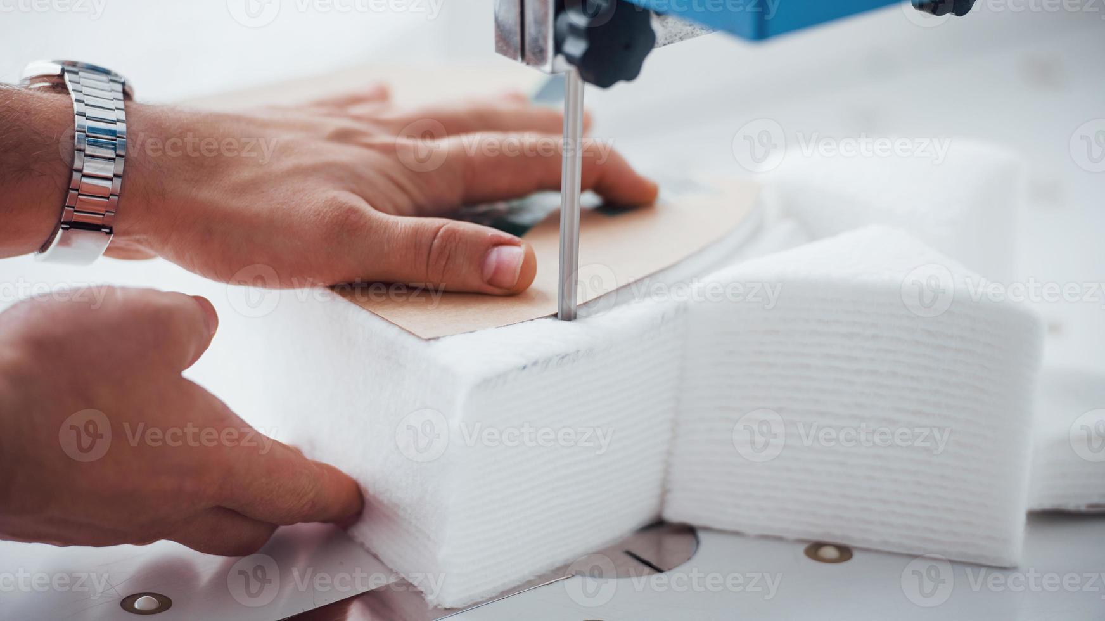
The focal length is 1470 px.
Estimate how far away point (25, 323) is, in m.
0.430
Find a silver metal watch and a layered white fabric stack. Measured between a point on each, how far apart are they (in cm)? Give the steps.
Silver metal watch: pixel (89, 156), depth ≈ 49.4 cm
Layered white fabric stack: pixel (686, 402), depth ≈ 50.4 cm
Difference across the image ≈ 21.8 cm
Depth difference = 50.4 − 49.4 = 1.0 cm
Distance = √(difference across the image² + depth difference²) = √(21.8² + 1.0²) = 21.8 cm
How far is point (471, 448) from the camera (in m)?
0.446
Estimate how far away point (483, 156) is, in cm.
55.7
